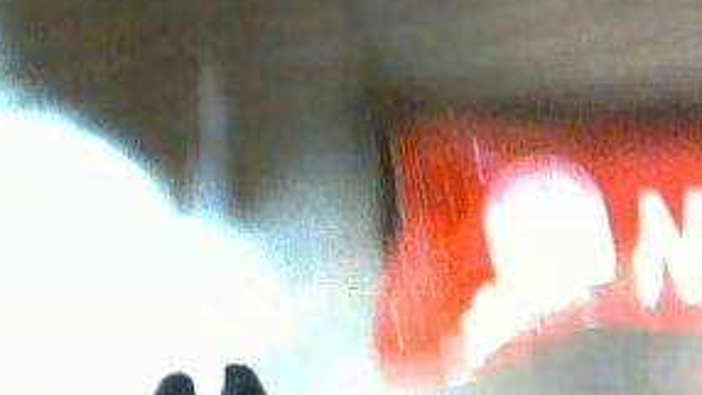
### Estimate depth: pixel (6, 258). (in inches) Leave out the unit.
4.2

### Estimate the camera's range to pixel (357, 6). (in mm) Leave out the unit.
100

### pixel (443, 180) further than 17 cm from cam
no

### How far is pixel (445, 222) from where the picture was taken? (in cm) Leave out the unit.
12.0

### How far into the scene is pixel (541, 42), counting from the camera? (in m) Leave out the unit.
0.109

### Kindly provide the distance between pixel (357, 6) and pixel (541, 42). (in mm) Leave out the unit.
25

